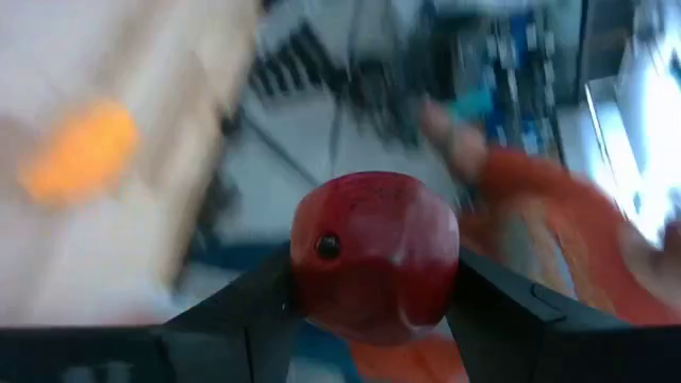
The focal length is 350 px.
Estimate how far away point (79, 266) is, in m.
0.334
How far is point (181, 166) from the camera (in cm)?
44.7
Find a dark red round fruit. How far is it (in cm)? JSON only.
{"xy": [375, 256], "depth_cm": 7.5}
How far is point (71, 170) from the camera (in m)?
0.306
